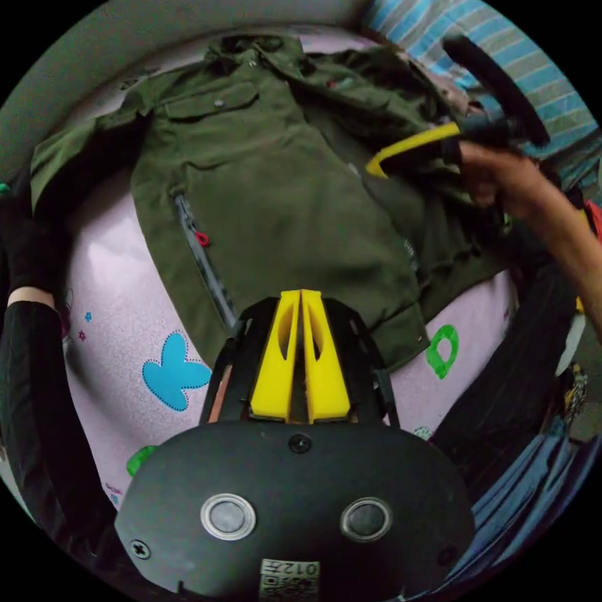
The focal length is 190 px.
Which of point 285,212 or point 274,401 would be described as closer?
point 274,401

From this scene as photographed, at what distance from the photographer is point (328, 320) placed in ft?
0.324

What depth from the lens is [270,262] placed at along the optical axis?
0.639 feet

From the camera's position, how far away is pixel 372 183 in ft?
0.721

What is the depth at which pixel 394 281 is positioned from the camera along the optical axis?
215mm

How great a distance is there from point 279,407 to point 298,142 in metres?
0.284

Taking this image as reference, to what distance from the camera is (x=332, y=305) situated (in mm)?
108

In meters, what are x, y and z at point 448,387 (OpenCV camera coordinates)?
(0.262, 0.155, 0.269)

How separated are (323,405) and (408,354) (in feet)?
0.656

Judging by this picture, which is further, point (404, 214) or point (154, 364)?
point (404, 214)

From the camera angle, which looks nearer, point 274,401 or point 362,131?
point 274,401

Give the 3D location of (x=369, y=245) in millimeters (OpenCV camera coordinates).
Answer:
(79, -64, 212)

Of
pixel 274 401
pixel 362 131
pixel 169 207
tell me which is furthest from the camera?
pixel 362 131

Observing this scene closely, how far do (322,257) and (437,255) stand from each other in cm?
17.4

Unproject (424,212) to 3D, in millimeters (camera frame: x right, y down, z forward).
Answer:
(183, -128, 237)

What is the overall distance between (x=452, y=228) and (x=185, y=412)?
1.497 feet

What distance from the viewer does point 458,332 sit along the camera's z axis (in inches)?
10.90

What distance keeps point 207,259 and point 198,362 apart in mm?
111

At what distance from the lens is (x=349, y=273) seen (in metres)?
0.208

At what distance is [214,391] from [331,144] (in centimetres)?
29.7

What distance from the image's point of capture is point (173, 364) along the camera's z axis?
0.184 metres

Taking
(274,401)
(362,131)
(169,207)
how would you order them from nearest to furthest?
(274,401)
(169,207)
(362,131)

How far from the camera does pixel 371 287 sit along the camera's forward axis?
21.3 centimetres
